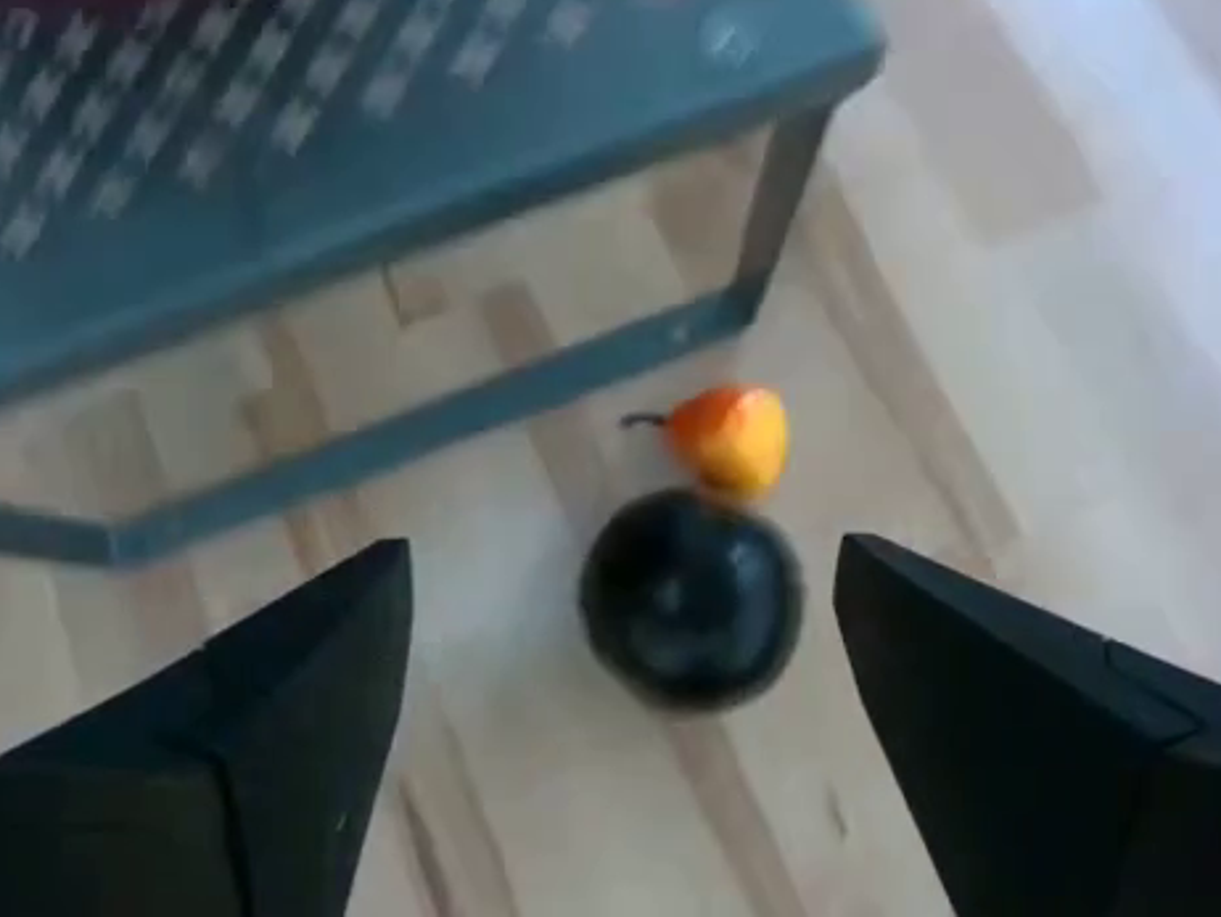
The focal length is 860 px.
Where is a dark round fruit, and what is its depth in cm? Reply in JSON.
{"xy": [688, 595], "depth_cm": 20.6}
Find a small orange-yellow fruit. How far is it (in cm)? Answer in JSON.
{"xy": [728, 440], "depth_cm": 23.2}
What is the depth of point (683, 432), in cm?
24.3
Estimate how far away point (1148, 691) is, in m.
0.07
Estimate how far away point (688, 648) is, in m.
0.20
